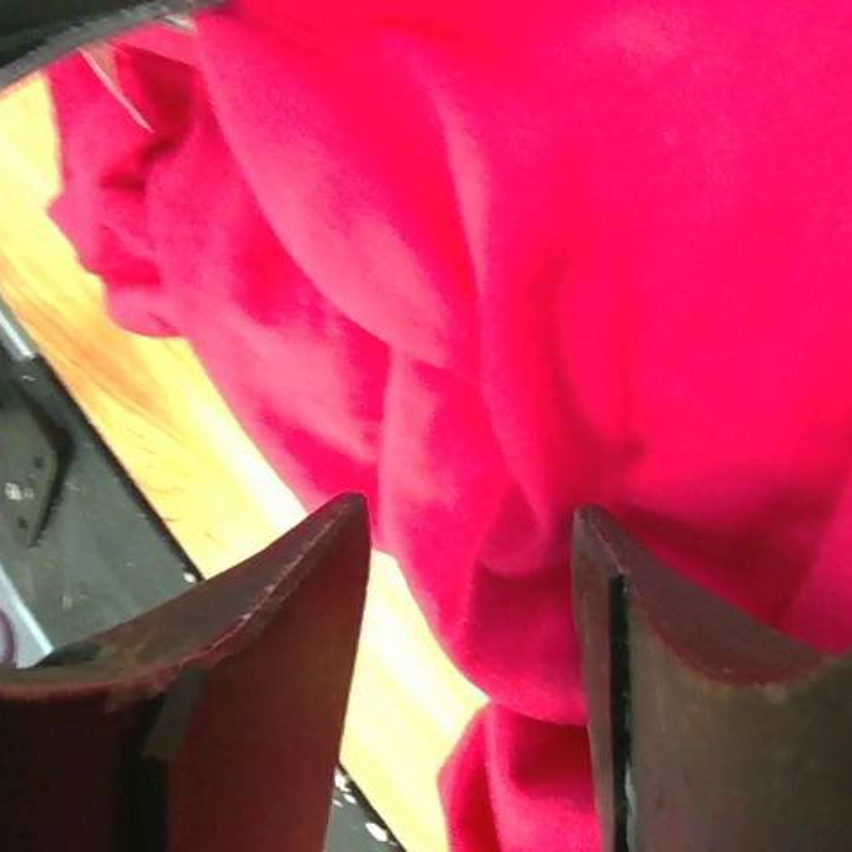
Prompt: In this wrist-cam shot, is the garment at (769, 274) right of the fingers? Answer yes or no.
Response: yes

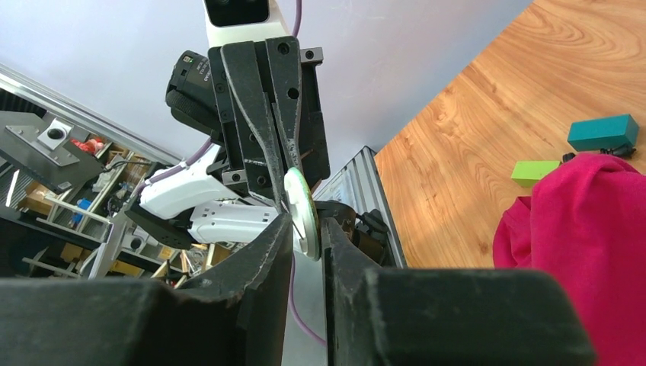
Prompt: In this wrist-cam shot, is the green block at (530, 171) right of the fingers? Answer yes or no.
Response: yes

